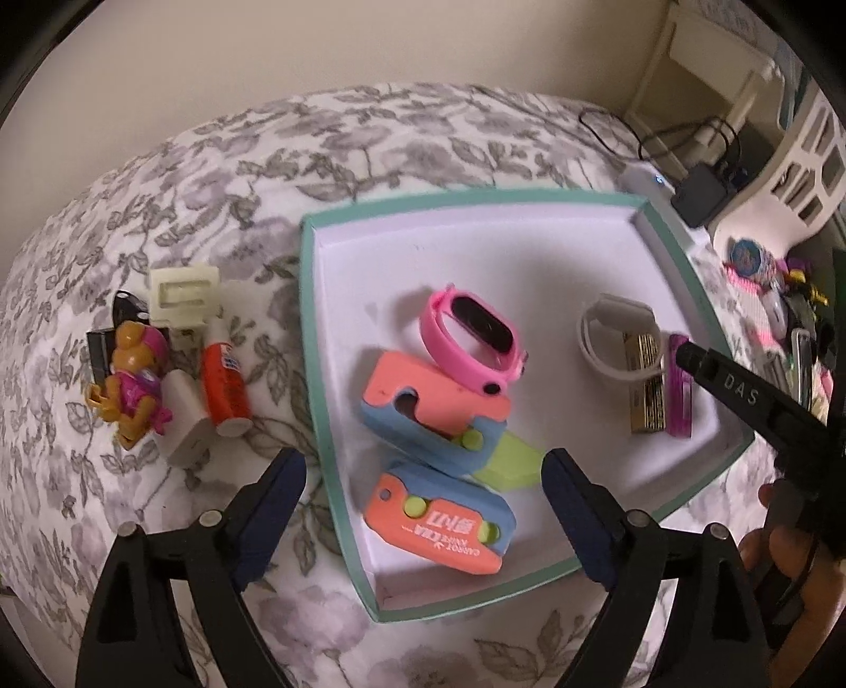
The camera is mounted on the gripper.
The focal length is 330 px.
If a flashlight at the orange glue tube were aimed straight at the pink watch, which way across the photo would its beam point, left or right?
right
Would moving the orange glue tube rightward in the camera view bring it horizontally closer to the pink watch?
yes
